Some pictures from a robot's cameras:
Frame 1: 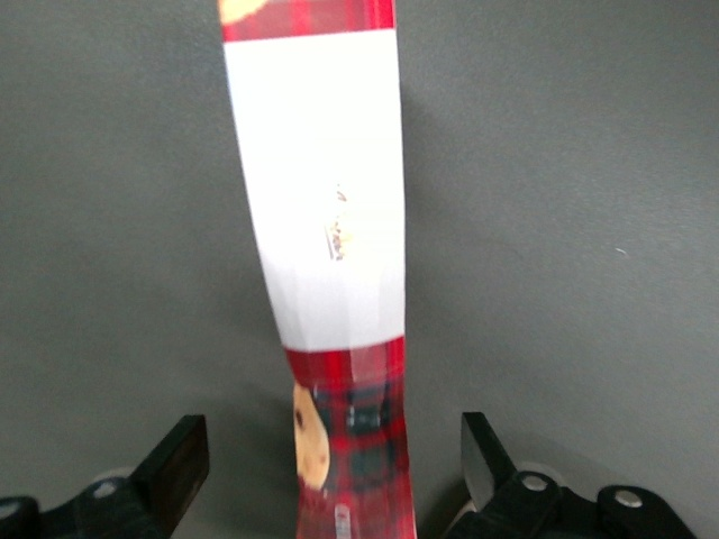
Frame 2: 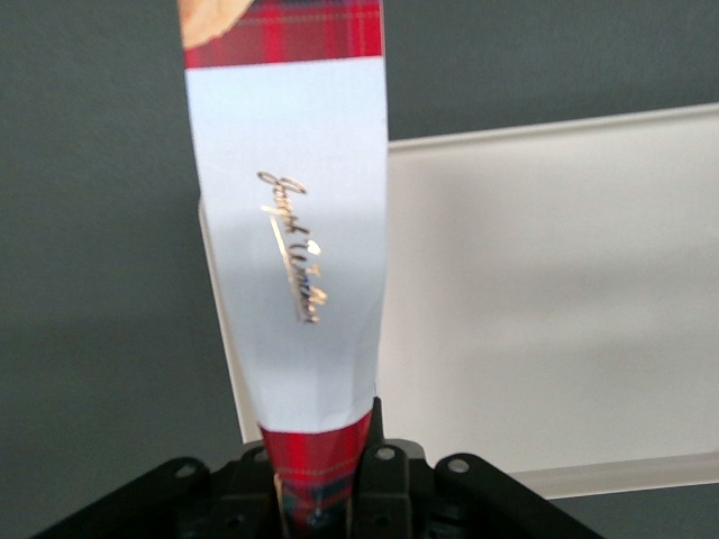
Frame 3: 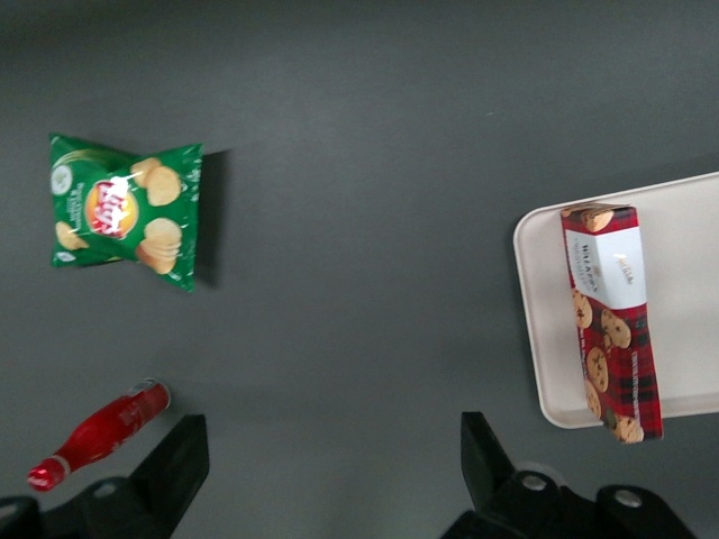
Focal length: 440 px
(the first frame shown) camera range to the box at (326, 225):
9.9cm
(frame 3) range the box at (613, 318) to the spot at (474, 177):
20.4cm
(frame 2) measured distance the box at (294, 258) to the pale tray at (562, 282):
26.9cm
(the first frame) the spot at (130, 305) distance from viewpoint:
20.0cm
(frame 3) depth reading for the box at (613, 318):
41.5cm
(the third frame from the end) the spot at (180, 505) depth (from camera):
12.7cm
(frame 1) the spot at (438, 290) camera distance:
20.0cm
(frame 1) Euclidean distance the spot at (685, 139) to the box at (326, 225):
17.7cm
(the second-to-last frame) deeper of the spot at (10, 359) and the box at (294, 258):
the spot at (10, 359)
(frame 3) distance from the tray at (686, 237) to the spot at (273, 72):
49.3cm
